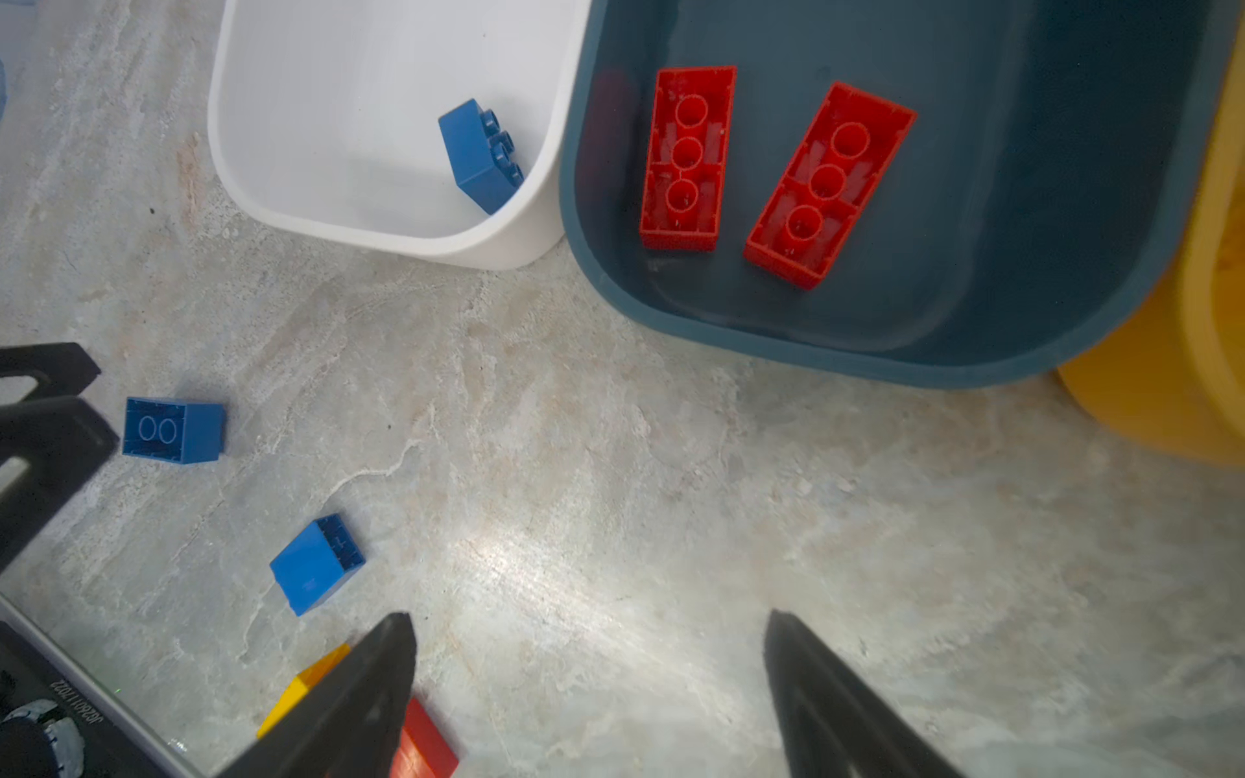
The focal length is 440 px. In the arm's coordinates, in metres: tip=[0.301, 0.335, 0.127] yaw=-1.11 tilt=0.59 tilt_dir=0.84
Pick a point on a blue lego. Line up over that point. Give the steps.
Blue lego: pixel (175, 430)
Spot straight below the gripper: (645, 524)
Error right in the picture ≈ -0.261 m
Error up in the picture ≈ 0.041 m
Picture right, in the arm's axes = (cos(yaw), sin(yaw)) = (cos(-1.11), sin(-1.11)) = (0.445, -0.896)
Picture up, in the arm's axes = (-sin(yaw), cos(yaw)) = (0.896, 0.445)
Move = error right * picture right + error up * picture up = -0.261 * (0.445, -0.896) + 0.041 * (0.896, 0.445) = (-0.079, 0.252) m
Target = tip + move = (0.301, 0.335) + (-0.079, 0.252) = (0.222, 0.587) m
Length of the move = sqrt((-0.079)^2 + 0.252^2) = 0.264 m
Lined up already (within 0.02 m)? 0.264 >= 0.02, so no
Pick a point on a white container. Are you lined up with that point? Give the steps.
White container: pixel (339, 79)
Spot straight below the gripper: (645, 524)
Error right in the picture ≈ -0.157 m
Error up in the picture ≈ 0.216 m
Picture right, in the arm's axes = (cos(yaw), sin(yaw)) = (cos(-1.11), sin(-1.11)) = (0.445, -0.896)
Picture up, in the arm's axes = (-sin(yaw), cos(yaw)) = (0.896, 0.445)
Move = error right * picture right + error up * picture up = -0.157 * (0.445, -0.896) + 0.216 * (0.896, 0.445) = (0.124, 0.237) m
Target = tip + move = (0.301, 0.335) + (0.124, 0.237) = (0.425, 0.572) m
Length of the move = sqrt(0.124^2 + 0.237^2) = 0.267 m
Lined up (within 0.02 m)? 0.267 >= 0.02, so no
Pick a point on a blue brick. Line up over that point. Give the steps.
Blue brick: pixel (317, 563)
Spot straight below the gripper: (645, 524)
Error right in the picture ≈ -0.168 m
Error up in the picture ≈ -0.023 m
Picture right, in the arm's axes = (cos(yaw), sin(yaw)) = (cos(-1.11), sin(-1.11)) = (0.445, -0.896)
Picture up, in the arm's axes = (-sin(yaw), cos(yaw)) = (0.896, 0.445)
Move = error right * picture right + error up * picture up = -0.168 * (0.445, -0.896) + (-0.023) * (0.896, 0.445) = (-0.095, 0.140) m
Target = tip + move = (0.301, 0.335) + (-0.095, 0.140) = (0.206, 0.475) m
Length of the move = sqrt((-0.095)^2 + 0.140^2) = 0.169 m
Lined up already (within 0.02 m)? 0.169 >= 0.02, so no
